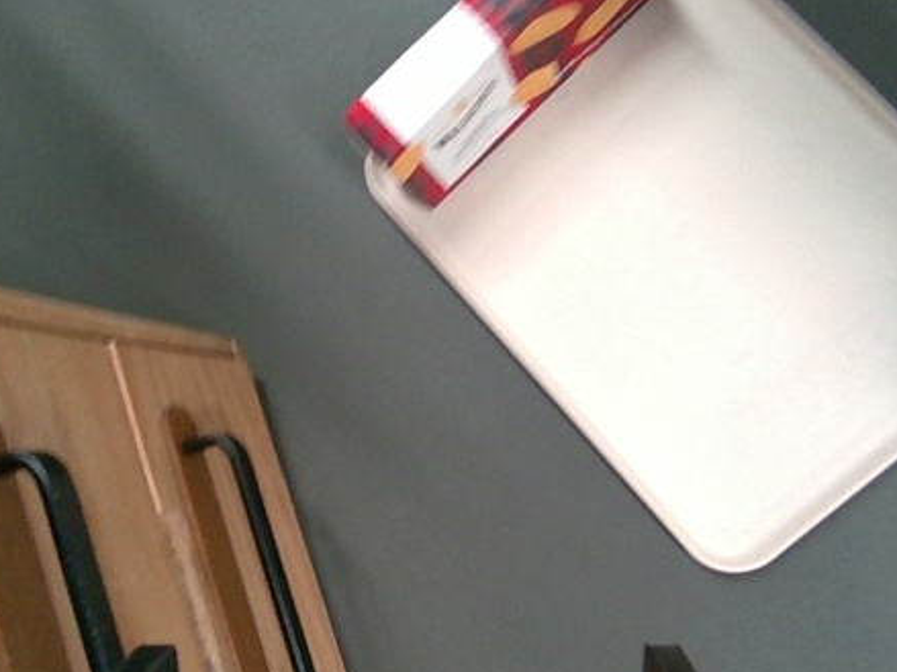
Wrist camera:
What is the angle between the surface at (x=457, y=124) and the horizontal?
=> 87 deg.
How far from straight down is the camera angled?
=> 13 deg.
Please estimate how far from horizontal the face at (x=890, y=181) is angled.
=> 1 deg.
